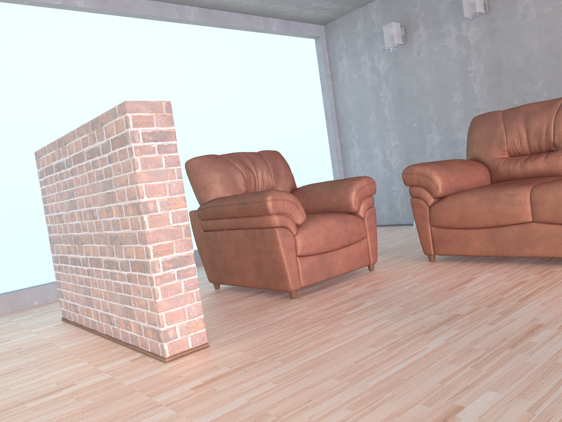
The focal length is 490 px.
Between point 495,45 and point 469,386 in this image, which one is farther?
point 495,45

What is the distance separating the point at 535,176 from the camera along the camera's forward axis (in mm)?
3183

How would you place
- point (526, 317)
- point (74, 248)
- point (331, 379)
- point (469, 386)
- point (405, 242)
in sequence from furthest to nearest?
point (405, 242)
point (74, 248)
point (526, 317)
point (331, 379)
point (469, 386)

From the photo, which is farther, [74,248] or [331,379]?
[74,248]

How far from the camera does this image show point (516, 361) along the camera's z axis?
4.95 feet

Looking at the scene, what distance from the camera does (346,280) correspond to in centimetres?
302

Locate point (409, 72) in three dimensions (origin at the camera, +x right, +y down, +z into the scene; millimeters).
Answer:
(1344, -1447, 5083)

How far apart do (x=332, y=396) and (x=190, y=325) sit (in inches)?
31.7

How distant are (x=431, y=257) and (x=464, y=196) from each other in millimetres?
484

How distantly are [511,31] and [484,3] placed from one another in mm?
367

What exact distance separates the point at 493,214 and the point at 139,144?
200 centimetres

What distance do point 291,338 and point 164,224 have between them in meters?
0.71

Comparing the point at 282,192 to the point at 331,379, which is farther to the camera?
the point at 282,192

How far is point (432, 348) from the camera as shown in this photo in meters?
1.72

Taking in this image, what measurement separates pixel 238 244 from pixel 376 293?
0.87 m

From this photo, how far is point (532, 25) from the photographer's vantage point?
413 cm

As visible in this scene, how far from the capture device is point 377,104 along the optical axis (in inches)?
214

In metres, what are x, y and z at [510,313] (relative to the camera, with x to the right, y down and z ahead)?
(0.93, 0.41, 1.97)

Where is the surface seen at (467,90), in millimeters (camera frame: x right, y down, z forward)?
(1777, -1149, 4642)

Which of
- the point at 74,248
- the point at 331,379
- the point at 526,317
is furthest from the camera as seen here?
the point at 74,248

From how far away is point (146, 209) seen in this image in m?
1.95

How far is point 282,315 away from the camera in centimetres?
242

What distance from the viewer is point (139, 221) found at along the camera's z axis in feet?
6.47
